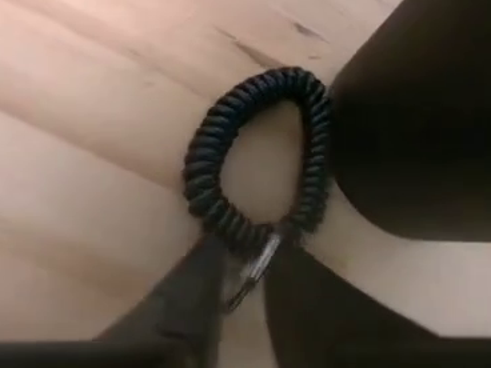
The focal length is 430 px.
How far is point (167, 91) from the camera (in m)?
0.128
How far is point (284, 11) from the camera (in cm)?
14.9
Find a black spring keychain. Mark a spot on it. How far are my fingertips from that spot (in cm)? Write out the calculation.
Where the fingertips would meet: pixel (245, 252), depth ≈ 10.9 cm
Black spring keychain: pixel (284, 83), depth ≈ 12.8 cm
Ahead = object depth - fingertip depth = 12.8 - 10.9 = 1.9 cm
Right of the fingertips ≈ 1.4 cm
Down from the fingertips ≈ -4.7 cm
Straight-line distance = √(ahead² + right² + down²) = √(1.9² + 1.4² + (-4.7)²) = 5.3 cm
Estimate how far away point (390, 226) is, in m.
0.131
